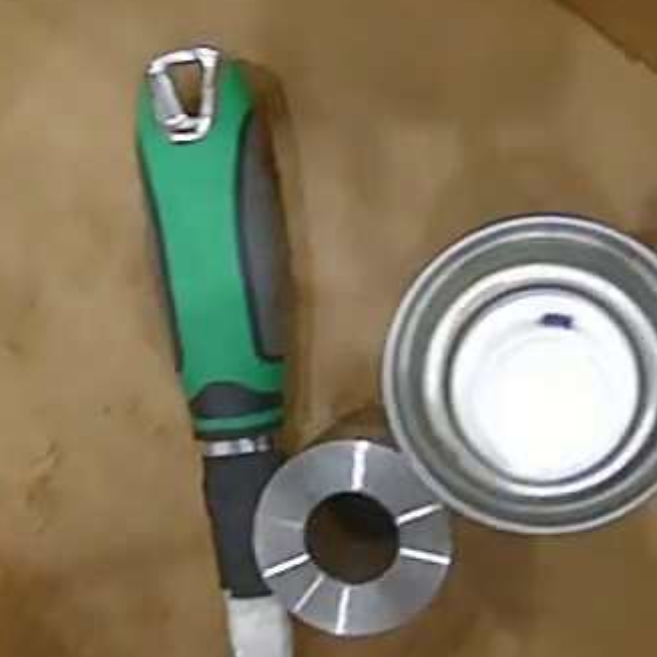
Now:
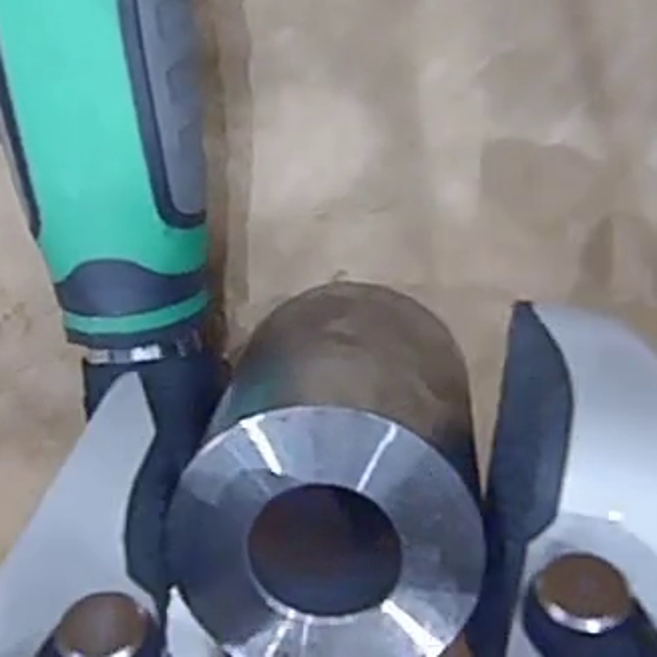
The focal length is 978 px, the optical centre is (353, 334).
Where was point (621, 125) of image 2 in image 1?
hidden
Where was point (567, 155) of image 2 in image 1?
hidden
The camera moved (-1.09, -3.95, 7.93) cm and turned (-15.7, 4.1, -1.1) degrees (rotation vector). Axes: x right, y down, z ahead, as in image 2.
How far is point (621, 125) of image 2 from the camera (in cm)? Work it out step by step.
In image 1: hidden, so can't triangulate
Depth by eye ~ 14.8 cm
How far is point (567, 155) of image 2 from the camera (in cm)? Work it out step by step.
In image 1: hidden, so can't triangulate
Depth by eye ~ 15.0 cm
